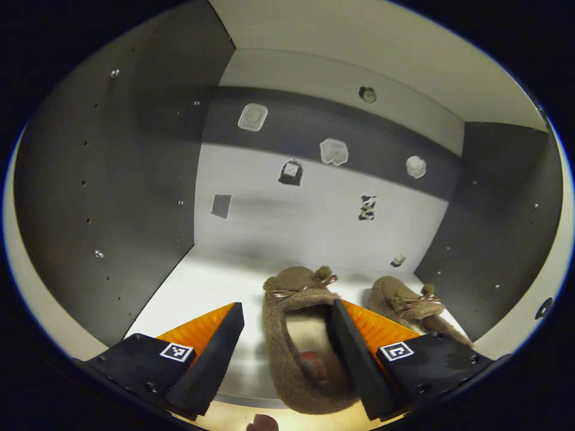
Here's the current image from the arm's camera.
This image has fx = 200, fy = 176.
how much further is pixel <271, 209> than pixel <383, 324> from the cam
Around 24.7 cm
Can you tell how far pixel <217, 117> is from the camera?
Around 26.8 cm
I need the actual distance from pixel <179, 219> to pixel <217, 117>, not the on-screen one.
Around 20.2 cm
Where along the depth axis is pixel <168, 313>, counting from the camera?
Around 16.9 cm
Estimate depth: pixel <239, 195>.
Around 32.8 cm
I'd like to know the distance between pixel <168, 313> and pixel <271, 209>.
Around 25.5 cm
